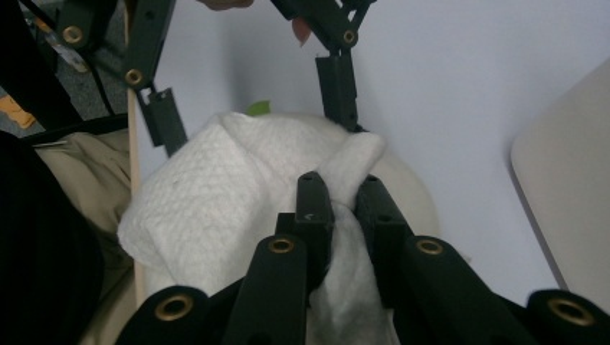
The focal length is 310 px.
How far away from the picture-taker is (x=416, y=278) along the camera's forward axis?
2.42 inches

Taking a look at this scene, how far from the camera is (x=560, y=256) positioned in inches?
8.19

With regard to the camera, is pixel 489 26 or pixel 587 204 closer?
pixel 587 204

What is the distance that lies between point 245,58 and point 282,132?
7.41 inches

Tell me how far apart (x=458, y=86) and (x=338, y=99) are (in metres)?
0.175

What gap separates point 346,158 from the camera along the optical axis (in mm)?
105

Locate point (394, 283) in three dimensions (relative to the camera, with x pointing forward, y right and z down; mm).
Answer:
(73, 21, 26)

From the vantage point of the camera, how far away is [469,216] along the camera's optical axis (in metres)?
0.232

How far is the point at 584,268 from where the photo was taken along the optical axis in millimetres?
193

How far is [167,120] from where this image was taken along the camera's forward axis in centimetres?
13.6

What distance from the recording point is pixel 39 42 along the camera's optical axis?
1007 mm

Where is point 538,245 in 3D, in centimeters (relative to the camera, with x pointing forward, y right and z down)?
(22.5, 17.0, 5.3)

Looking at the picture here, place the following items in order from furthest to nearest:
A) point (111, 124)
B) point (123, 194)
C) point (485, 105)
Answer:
point (111, 124), point (123, 194), point (485, 105)

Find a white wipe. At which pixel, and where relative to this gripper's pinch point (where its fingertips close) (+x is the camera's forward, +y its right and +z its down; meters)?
(209, 209), offset (-0.024, -0.036, 0.004)

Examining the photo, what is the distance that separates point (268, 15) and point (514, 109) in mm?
241

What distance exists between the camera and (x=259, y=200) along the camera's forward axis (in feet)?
0.304

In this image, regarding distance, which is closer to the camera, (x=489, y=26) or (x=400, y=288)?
(x=400, y=288)

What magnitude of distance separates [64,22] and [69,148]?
0.308 metres
